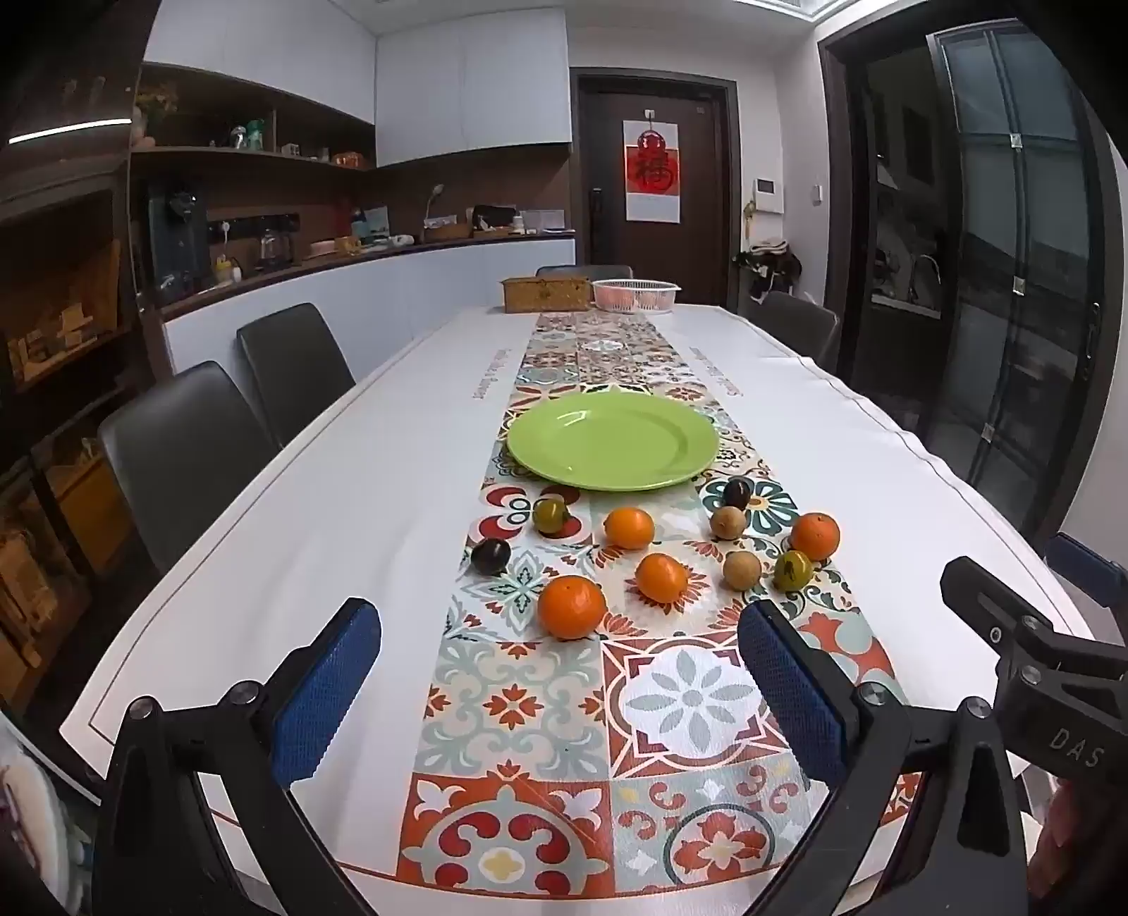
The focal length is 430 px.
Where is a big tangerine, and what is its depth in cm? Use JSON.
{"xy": [569, 605], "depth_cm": 24.3}
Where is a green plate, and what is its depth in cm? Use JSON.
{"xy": [601, 440], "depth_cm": 47.1}
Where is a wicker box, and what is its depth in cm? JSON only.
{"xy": [526, 294], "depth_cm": 119.8}
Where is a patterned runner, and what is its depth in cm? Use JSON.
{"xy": [628, 758], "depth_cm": 18.6}
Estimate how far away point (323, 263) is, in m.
1.283
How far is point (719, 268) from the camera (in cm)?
238.7
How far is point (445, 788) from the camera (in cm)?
17.1
